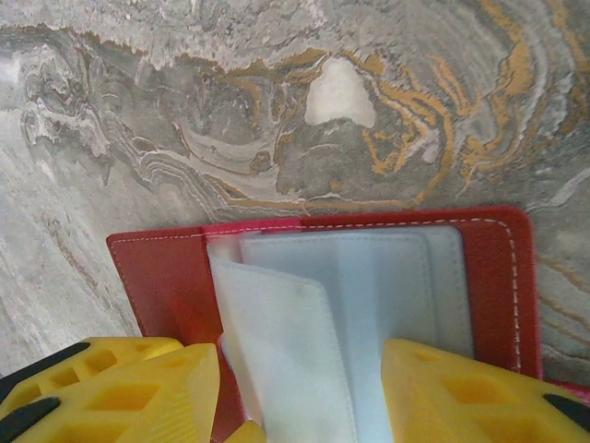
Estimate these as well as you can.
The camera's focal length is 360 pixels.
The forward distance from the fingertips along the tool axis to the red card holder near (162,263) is 5.6 centimeters.
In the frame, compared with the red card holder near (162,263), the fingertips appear lower.
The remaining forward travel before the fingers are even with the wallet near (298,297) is 2.0 centimeters.
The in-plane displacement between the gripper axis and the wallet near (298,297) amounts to 0.0 centimeters to the left and 0.5 centimeters up.
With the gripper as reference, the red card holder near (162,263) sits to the left.
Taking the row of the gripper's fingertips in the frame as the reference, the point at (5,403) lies below it.
